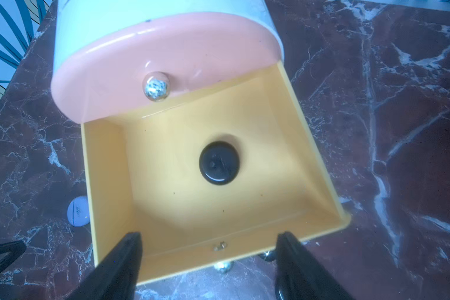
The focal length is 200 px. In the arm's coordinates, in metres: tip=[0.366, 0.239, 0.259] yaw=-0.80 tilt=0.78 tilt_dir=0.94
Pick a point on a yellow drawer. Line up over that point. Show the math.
Yellow drawer: pixel (107, 187)
Spot straight below the gripper: (229, 214)
Gap right in the picture ≈ -0.131 m
Gap up in the picture ≈ 0.028 m
Picture right, in the arm's axes = (cos(yaw), sin(yaw)) = (cos(-0.80), sin(-0.80)) = (0.697, -0.717)
Picture up, in the arm's axes = (-sin(yaw), cos(yaw)) = (0.717, 0.697)
Move = gap right · picture right + gap up · picture up = -0.131 · (0.697, -0.717) + 0.028 · (0.717, 0.697) = (-0.071, 0.113) m
New position = tip + move = (0.366, 0.239) + (-0.071, 0.113) = (0.295, 0.352) m
Distance to move = √((-0.071)² + 0.113²) = 0.133 m
Lined up before the move (within 0.02 m)? 0.133 ≥ 0.02, so no
